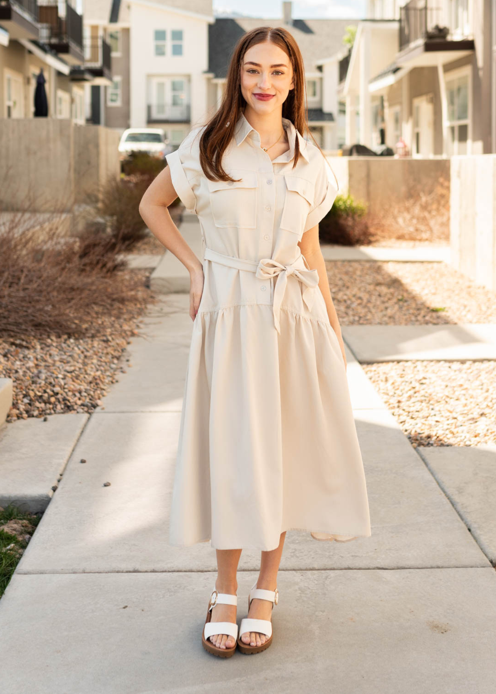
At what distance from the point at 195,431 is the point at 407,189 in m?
11.5

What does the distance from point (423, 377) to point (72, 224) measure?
6.78 metres

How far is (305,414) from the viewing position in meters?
2.38

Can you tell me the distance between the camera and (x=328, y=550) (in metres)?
3.04

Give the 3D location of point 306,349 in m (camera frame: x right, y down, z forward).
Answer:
(0.17, 0.01, 2.34)

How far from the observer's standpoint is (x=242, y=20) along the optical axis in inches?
1699

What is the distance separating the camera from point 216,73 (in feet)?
135

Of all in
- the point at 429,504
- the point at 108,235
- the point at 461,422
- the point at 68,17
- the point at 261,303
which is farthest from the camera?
the point at 68,17

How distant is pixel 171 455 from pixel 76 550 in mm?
1048

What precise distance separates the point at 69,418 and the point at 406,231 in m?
9.06

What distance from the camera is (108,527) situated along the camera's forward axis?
3.19 m

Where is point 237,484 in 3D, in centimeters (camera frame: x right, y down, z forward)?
(-3, 38, 229)

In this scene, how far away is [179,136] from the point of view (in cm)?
4266

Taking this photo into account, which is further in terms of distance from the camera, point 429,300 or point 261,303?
point 429,300

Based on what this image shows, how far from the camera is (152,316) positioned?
7.39 m

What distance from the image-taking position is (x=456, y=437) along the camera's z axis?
4227 millimetres

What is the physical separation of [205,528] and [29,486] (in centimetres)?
140

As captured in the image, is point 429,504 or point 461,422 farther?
point 461,422

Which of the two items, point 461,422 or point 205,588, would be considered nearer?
point 205,588

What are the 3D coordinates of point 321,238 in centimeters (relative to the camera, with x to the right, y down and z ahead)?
(115, -170, 1284)

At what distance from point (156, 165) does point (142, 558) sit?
14612mm

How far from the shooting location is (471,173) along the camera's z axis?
9.10 m

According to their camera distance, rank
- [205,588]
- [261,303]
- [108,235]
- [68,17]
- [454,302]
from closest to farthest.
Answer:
[261,303] → [205,588] → [454,302] → [108,235] → [68,17]
